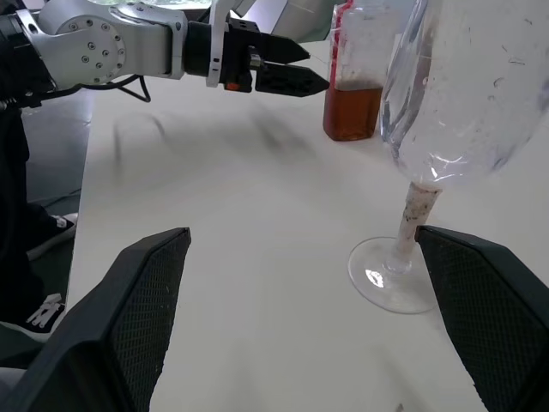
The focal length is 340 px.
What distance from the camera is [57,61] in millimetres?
272

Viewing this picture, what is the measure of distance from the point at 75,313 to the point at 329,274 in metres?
0.196

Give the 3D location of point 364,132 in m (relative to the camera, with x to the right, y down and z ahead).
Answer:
(0.106, -0.083, 0.379)

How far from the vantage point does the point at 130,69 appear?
30.1 cm

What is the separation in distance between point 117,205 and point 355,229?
20.8 cm

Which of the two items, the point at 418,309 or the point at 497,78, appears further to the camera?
the point at 418,309

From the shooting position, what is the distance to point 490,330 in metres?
0.070

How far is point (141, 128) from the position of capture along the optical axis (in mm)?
410

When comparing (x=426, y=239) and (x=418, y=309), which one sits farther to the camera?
(x=418, y=309)

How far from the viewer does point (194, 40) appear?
30.3 cm

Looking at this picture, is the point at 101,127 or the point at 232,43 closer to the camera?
the point at 232,43

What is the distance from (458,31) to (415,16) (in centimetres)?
2.2

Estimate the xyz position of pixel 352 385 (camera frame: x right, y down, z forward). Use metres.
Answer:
(0.044, 0.096, 0.181)

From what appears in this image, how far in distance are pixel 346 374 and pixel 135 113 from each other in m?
0.397

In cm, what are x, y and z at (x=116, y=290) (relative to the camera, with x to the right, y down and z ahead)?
(-2.9, 1.6, 6.5)

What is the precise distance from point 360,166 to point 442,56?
0.701 ft

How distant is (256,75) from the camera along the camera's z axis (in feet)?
1.038

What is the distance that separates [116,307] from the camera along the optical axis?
6.1 centimetres

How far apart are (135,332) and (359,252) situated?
0.210 metres

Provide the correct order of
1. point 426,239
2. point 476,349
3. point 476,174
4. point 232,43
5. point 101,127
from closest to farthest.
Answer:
point 476,349 < point 426,239 < point 476,174 < point 232,43 < point 101,127

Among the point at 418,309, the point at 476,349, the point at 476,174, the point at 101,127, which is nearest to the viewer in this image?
the point at 476,349

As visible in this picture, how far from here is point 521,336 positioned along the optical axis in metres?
0.062

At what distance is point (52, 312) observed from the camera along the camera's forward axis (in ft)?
2.886
